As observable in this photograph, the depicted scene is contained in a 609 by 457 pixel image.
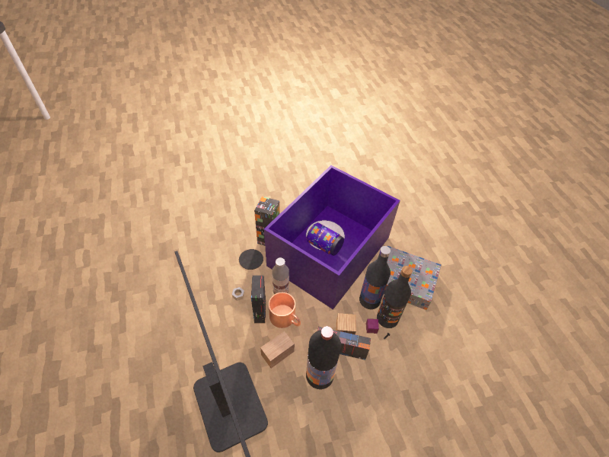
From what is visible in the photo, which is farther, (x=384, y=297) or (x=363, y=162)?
(x=363, y=162)

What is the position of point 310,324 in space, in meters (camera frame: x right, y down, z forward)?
(0.019, 0.327, 1.411)

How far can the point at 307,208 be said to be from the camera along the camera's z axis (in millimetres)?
1587

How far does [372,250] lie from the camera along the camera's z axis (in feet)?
4.96

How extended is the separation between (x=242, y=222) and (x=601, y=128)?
1.93 metres

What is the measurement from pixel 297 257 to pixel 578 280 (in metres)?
1.07

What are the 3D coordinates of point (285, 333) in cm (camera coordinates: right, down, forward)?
(-6.2, 33.5, 132.2)

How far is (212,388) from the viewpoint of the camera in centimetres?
101.8

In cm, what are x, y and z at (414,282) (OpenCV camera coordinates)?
(38.6, 18.8, 145.9)

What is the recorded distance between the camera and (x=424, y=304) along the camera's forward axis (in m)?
1.44

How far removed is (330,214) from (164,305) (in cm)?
73.2

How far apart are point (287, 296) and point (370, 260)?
0.37 meters

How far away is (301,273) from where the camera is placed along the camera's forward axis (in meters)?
1.43

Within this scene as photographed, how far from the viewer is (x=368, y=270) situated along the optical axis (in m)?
1.32

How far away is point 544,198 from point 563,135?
0.52m

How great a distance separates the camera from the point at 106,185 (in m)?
1.79

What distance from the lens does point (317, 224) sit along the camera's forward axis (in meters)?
1.56

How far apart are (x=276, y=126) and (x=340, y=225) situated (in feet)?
2.31

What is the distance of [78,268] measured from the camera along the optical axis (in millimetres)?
1522

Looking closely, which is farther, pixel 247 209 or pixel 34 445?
pixel 247 209

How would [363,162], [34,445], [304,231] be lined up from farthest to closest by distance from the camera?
[363,162] > [304,231] > [34,445]

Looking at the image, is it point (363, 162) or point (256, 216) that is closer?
point (256, 216)

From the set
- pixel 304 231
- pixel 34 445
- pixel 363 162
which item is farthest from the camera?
pixel 363 162
